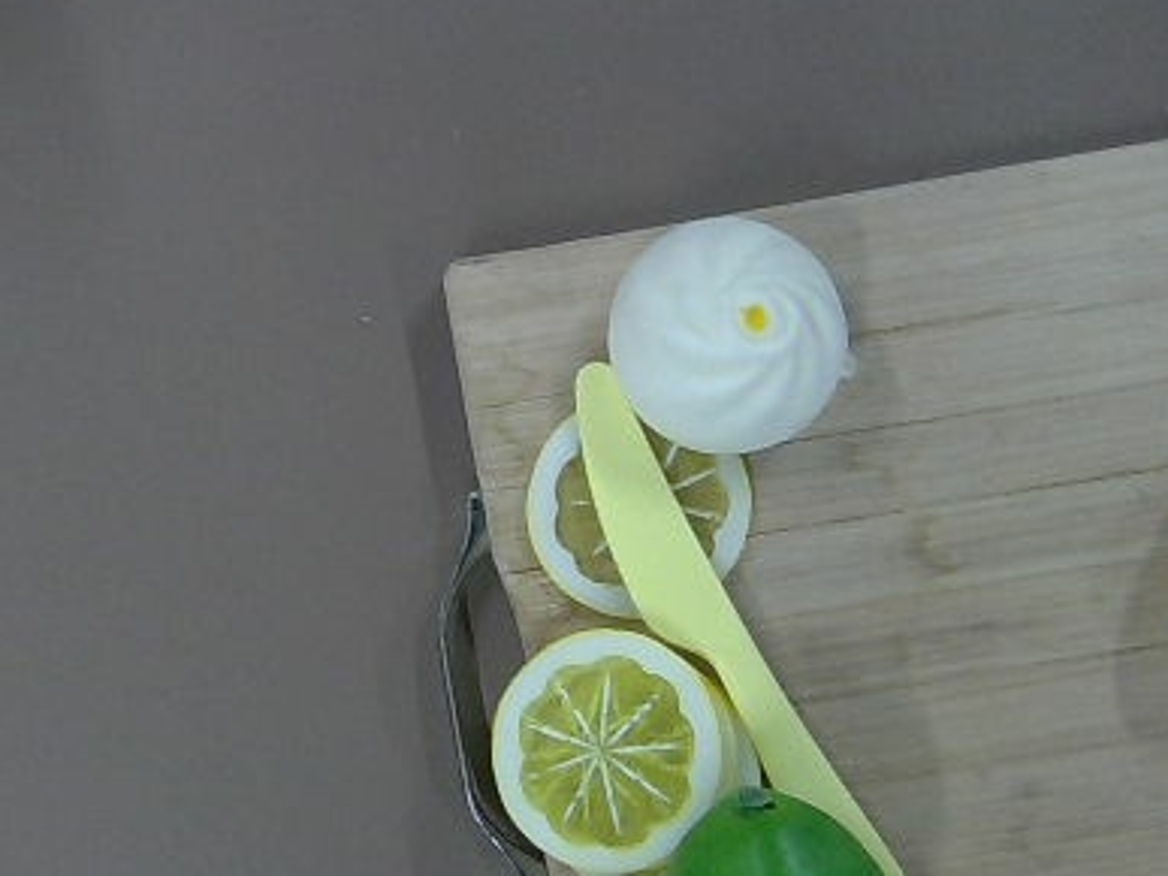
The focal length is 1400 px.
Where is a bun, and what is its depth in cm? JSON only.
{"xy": [731, 327], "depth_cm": 33.2}
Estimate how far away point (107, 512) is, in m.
0.388
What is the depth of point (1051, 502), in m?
0.364
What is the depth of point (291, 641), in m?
0.383
